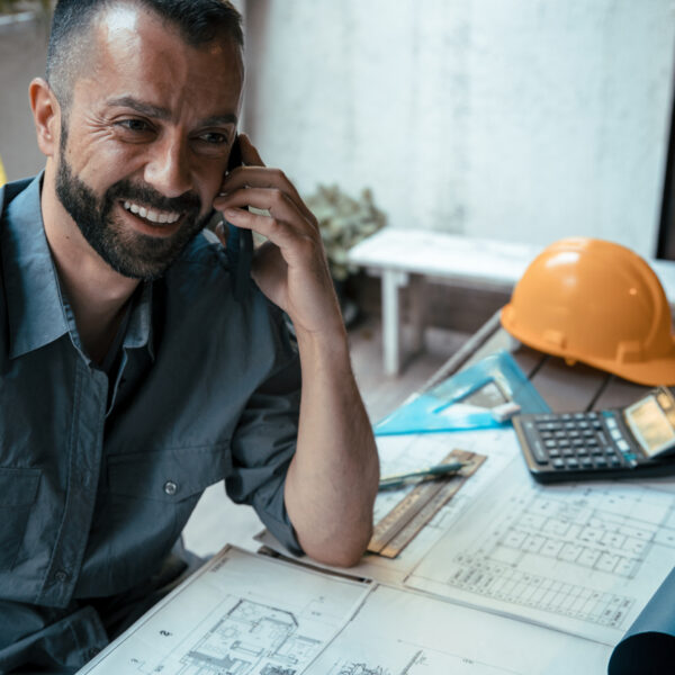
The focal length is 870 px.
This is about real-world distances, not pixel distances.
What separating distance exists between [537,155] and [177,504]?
2.97 meters

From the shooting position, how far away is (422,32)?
3.90 meters

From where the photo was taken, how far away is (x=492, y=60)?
3789 millimetres

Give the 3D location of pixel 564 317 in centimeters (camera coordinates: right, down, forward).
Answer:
(46, -4, 179)

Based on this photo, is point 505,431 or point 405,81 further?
point 405,81

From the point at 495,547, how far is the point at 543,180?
2.88m

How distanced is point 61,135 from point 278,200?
0.30 metres

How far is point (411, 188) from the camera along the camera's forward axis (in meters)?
4.16

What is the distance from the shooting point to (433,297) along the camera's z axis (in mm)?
4176

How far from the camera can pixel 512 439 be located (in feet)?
5.03

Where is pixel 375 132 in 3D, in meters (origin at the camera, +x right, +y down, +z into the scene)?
(0.18, -0.99, 4.18)

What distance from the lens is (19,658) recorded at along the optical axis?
117cm

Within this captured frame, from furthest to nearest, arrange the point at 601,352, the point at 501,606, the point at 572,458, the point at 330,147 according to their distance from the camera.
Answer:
the point at 330,147
the point at 601,352
the point at 572,458
the point at 501,606

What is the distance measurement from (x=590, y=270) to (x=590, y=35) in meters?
2.18

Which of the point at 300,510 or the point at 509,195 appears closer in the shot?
the point at 300,510

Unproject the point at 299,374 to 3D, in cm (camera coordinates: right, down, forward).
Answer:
(-6, 6, 137)

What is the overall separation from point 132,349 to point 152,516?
248mm

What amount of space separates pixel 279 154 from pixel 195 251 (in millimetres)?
3287

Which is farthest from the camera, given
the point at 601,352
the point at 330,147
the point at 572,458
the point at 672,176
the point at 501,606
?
the point at 330,147

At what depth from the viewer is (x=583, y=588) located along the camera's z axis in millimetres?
1132

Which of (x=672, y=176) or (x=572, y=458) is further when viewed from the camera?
(x=672, y=176)

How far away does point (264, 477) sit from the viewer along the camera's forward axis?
52.0 inches

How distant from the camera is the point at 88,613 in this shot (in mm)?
1231
